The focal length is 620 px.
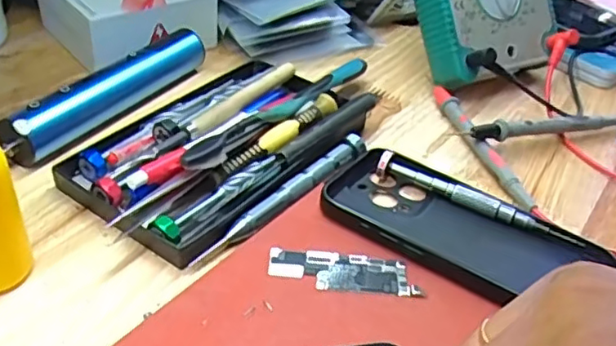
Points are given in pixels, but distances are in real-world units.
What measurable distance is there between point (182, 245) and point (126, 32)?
0.192 meters

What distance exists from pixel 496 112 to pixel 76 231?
29.9 centimetres

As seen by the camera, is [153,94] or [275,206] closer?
[275,206]

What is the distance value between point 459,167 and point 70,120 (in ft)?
0.781

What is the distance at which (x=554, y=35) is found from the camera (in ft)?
1.500

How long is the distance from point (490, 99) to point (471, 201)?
13.7cm

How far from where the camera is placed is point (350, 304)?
0.932ft

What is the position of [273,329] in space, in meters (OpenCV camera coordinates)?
(-0.015, 0.068, 0.269)

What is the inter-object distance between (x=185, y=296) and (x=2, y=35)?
0.984ft

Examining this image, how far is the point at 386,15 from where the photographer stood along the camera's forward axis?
21.12 inches

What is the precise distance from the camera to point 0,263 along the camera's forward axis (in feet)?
0.879

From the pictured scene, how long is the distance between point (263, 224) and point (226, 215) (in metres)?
0.019

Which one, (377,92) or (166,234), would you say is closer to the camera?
(166,234)

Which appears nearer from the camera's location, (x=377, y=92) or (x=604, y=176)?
(x=604, y=176)

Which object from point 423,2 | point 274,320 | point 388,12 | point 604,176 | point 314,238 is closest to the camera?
point 274,320

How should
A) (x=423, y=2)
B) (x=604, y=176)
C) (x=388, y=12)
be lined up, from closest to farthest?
(x=604, y=176) < (x=423, y=2) < (x=388, y=12)

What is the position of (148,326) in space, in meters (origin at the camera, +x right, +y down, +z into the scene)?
(-0.069, 0.066, 0.266)

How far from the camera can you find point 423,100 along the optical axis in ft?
1.479

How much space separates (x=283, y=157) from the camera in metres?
0.350

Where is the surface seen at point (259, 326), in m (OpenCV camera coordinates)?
(-0.021, 0.067, 0.270)

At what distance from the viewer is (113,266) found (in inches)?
11.75

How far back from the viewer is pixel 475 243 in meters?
0.325

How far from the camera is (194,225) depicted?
31.1 centimetres
